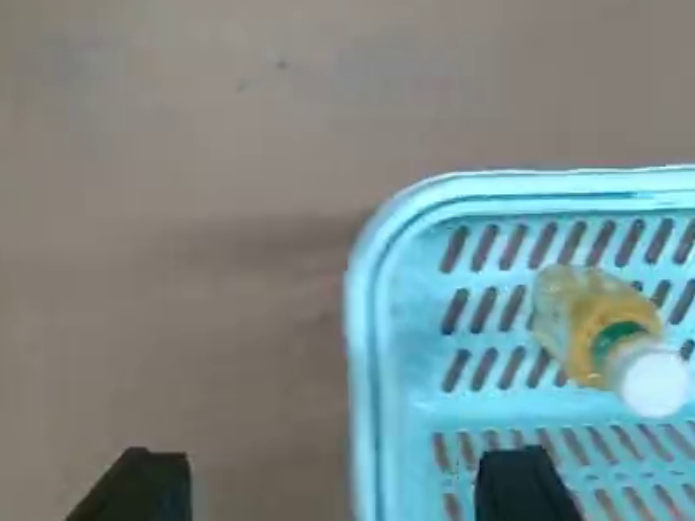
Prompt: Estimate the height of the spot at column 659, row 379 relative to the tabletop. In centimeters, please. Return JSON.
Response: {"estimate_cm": 15.9}

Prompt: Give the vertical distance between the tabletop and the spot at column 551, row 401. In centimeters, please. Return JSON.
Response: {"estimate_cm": 0.0}

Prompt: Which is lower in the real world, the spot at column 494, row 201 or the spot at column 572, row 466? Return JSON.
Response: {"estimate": "spot at column 572, row 466"}

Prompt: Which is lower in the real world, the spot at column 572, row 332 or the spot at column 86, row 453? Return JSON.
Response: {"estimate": "spot at column 86, row 453"}

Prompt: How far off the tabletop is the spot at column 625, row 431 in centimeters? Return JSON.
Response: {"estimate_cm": 3.3}

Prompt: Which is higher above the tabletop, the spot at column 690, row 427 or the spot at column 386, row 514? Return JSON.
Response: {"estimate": "spot at column 386, row 514"}

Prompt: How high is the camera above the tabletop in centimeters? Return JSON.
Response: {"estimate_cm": 48.6}

